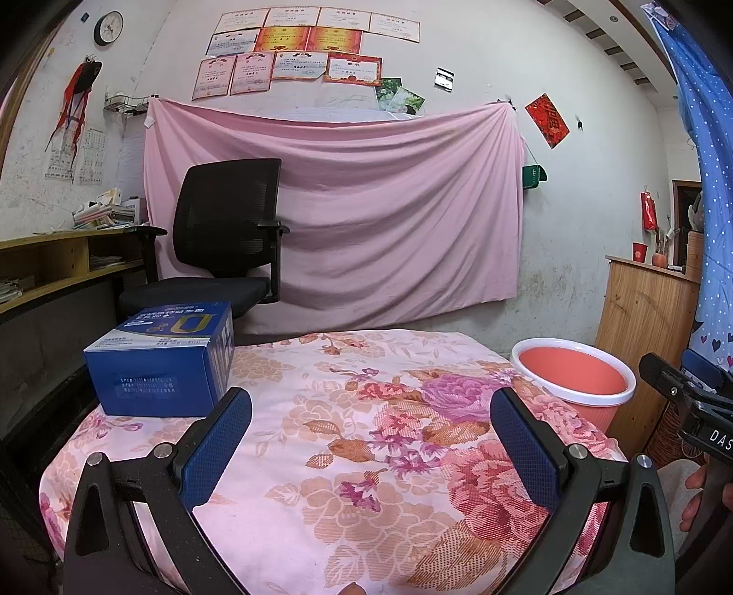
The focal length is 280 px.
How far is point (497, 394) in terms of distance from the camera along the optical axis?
99 millimetres

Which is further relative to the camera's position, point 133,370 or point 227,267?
point 227,267

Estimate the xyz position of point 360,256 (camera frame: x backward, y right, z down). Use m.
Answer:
(-1.229, -0.024, -0.179)

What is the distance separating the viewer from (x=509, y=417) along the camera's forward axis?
0.085m

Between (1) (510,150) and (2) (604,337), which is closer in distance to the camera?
(2) (604,337)

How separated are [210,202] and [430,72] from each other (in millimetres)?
1267

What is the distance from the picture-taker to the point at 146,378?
192 millimetres

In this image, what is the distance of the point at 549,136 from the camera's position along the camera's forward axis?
1.320 meters

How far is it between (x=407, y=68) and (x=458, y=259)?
3.467ft

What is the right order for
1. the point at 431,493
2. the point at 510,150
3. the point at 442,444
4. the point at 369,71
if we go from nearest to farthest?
the point at 431,493 → the point at 442,444 → the point at 369,71 → the point at 510,150

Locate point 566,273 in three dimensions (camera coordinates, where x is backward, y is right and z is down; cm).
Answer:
(-154.9, 134.3, -17.6)

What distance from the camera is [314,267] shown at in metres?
1.194

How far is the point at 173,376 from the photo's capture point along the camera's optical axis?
202 mm

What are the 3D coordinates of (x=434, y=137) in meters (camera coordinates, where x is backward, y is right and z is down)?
(-1.171, 0.321, -0.770)

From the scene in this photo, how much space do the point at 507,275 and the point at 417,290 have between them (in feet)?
1.681

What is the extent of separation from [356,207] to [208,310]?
95.9 centimetres

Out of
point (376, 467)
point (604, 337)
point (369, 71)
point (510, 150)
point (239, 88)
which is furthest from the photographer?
point (510, 150)

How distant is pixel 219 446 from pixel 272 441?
5.51 inches

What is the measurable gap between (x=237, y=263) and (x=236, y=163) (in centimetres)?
42.6

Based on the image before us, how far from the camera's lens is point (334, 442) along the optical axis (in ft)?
0.668

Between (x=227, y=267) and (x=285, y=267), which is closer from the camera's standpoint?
(x=227, y=267)

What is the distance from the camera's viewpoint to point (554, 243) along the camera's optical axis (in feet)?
4.852

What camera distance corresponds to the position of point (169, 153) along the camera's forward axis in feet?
2.983
